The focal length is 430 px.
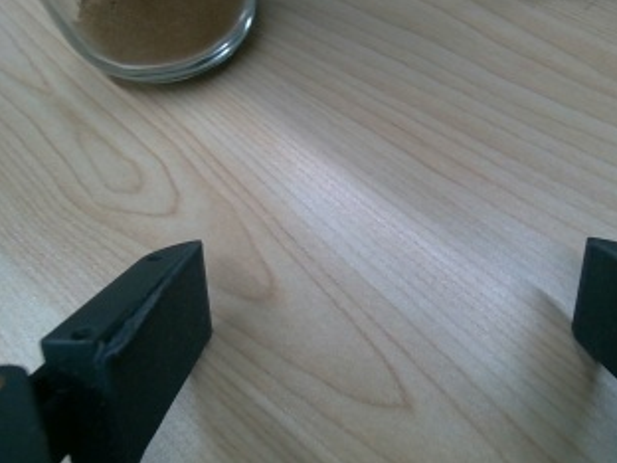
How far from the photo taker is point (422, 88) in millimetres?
140

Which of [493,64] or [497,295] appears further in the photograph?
[493,64]

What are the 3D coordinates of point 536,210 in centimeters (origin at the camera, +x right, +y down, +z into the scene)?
(6.4, -0.6, 11.5)

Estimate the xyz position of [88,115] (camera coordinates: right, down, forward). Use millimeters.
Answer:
(-70, -37, 144)

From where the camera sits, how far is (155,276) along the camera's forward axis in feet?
0.25

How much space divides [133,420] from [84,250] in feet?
0.23

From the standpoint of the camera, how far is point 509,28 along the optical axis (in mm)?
151

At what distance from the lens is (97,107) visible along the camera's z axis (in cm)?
14.5

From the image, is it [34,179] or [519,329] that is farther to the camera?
[34,179]

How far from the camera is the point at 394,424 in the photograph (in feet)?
0.31

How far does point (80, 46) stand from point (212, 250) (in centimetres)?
7.7

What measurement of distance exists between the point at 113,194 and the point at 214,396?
2.58 inches

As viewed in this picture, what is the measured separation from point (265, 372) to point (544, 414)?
6.4 cm

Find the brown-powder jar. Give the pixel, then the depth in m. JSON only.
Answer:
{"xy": [155, 32], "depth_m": 0.130}

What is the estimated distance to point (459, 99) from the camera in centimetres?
13.6

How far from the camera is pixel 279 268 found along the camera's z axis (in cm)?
11.4

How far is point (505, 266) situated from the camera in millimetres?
108

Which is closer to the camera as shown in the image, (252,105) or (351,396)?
(351,396)
